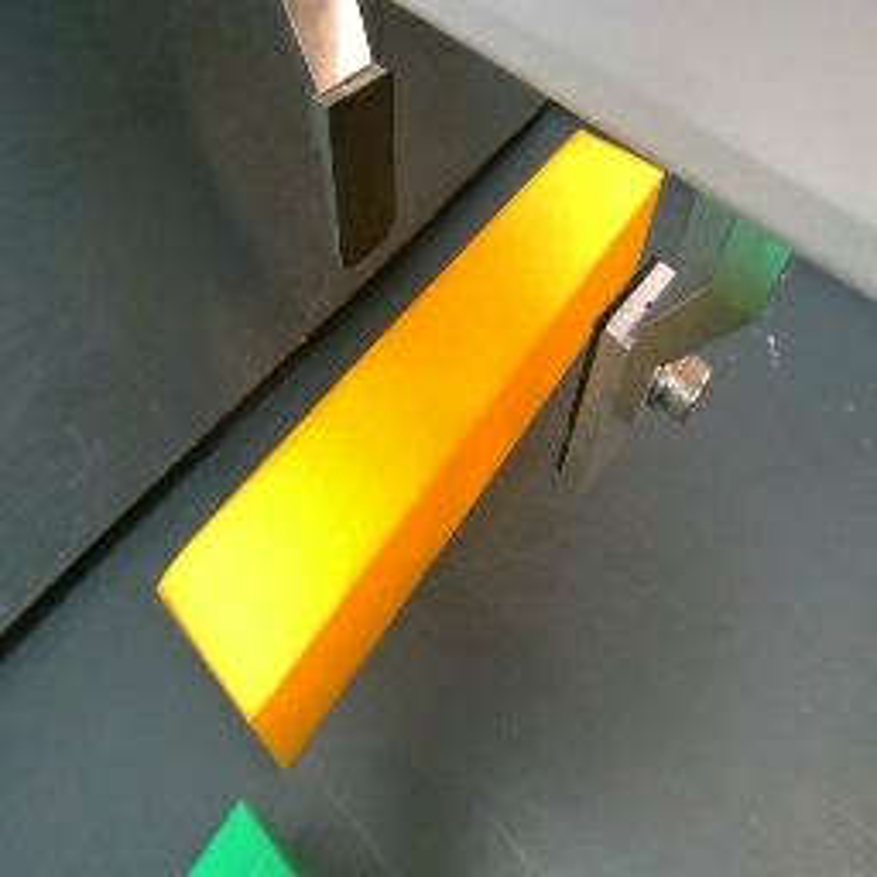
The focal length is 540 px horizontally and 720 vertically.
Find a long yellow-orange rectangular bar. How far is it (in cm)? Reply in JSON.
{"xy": [306, 566], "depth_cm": 13.0}
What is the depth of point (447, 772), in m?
0.14
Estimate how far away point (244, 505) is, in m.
0.14
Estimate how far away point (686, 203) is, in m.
0.26
